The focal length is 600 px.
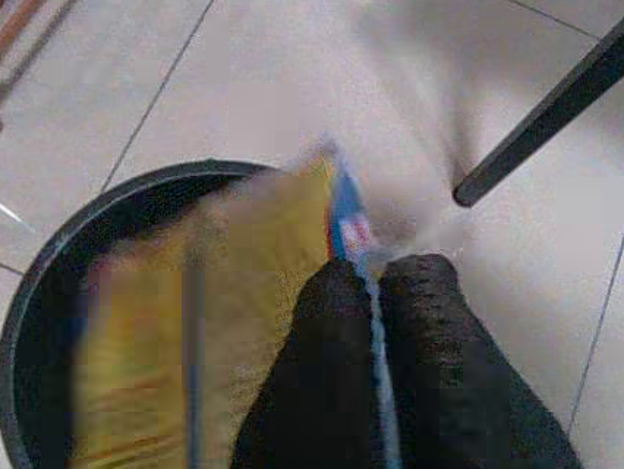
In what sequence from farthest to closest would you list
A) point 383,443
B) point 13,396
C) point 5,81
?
1. point 5,81
2. point 13,396
3. point 383,443

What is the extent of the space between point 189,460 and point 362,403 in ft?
0.277

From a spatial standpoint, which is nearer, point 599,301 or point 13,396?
point 13,396

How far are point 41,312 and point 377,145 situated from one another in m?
0.395

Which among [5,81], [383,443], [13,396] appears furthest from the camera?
[5,81]

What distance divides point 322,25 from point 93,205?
40.3cm

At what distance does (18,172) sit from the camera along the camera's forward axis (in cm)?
60.9

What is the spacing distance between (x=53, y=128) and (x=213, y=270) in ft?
1.827

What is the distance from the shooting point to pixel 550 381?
2.018ft

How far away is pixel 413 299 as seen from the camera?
7.8 cm

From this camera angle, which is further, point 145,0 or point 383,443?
point 145,0

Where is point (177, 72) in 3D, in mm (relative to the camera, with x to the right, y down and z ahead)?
(-145, -175, 653)

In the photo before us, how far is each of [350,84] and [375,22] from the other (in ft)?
0.277

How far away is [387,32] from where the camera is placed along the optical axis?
2.255 feet

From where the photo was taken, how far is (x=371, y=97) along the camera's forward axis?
0.667 metres

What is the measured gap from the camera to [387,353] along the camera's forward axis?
76 mm

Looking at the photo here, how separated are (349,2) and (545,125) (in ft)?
1.076

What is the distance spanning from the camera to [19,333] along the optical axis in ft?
1.170

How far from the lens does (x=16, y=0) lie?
0.632 m

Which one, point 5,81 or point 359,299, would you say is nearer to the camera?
point 359,299

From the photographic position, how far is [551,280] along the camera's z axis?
0.640m

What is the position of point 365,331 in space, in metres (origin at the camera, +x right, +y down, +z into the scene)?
(0.007, 0.012, 0.074)

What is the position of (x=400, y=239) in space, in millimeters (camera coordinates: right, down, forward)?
(94, 6, 632)
